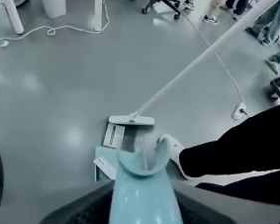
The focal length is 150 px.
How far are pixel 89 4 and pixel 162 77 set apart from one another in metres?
1.221

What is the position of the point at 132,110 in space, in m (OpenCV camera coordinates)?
(-0.046, -0.009, 0.863)

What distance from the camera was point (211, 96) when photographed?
1.063 m

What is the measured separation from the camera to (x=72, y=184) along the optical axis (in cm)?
61.3

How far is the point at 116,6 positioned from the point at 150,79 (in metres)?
1.093

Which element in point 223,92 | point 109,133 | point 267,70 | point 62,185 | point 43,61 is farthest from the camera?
point 267,70

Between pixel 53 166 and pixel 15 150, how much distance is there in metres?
0.228

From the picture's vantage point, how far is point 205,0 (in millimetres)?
2159

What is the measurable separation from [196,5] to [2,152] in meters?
2.762

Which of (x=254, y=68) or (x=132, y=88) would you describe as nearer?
(x=132, y=88)

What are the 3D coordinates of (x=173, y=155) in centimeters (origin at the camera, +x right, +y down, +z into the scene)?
(17.7, 22.6, 76.1)

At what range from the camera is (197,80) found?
1110 millimetres

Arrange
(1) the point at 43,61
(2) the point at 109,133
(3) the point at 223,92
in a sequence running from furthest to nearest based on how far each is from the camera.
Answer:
1. (3) the point at 223,92
2. (1) the point at 43,61
3. (2) the point at 109,133

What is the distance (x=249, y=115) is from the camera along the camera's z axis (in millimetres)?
1086

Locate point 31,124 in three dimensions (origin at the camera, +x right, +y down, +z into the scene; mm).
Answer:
(-583, 69, 692)

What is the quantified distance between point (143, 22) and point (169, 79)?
0.758 meters

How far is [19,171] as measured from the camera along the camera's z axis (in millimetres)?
573

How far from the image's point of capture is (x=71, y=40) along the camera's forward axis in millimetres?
1040

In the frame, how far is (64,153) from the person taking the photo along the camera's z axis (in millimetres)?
671

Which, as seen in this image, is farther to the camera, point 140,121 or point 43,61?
point 43,61

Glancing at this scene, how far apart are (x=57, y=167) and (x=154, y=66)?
90.7 centimetres

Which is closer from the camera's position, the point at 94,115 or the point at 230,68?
the point at 94,115

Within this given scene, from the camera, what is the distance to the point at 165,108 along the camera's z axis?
92.1cm
